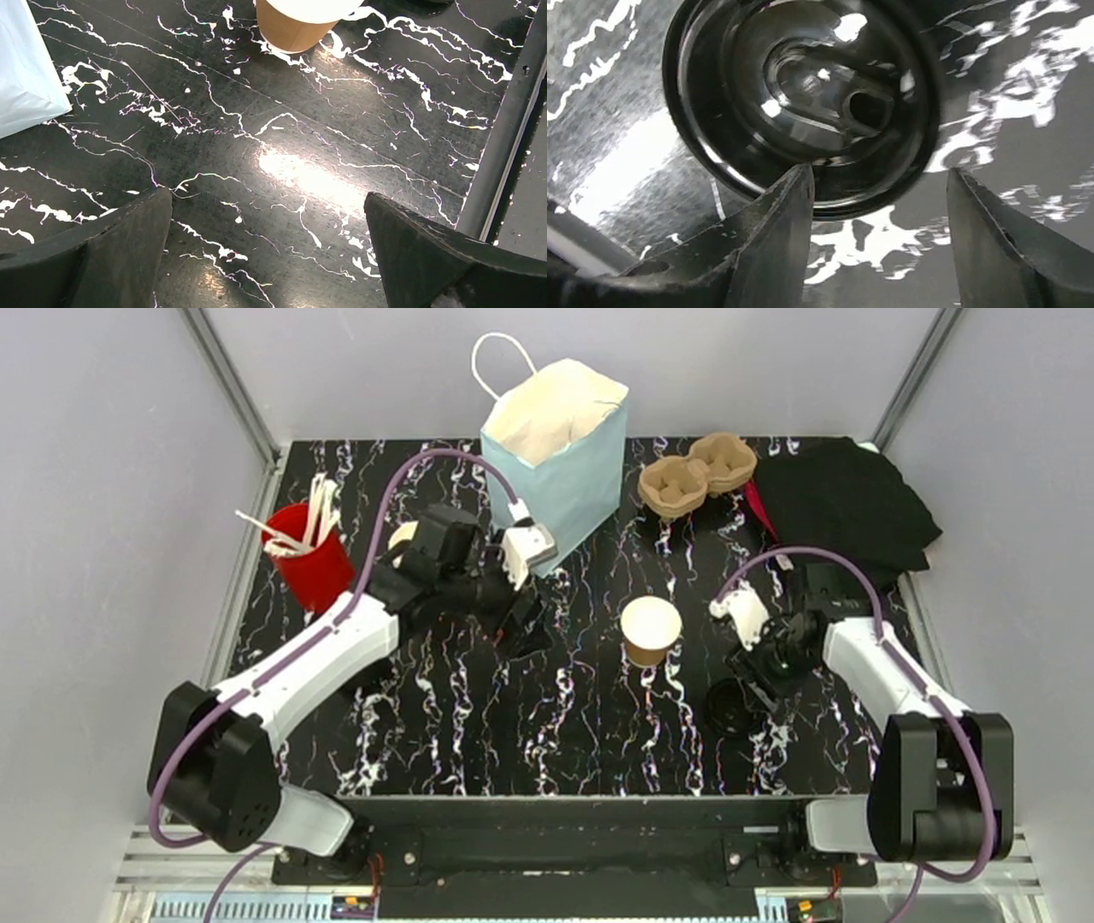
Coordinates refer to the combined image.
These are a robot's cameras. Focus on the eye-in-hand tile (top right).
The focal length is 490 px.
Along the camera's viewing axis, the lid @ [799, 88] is 170mm out.
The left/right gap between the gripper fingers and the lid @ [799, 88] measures 28mm to the left.
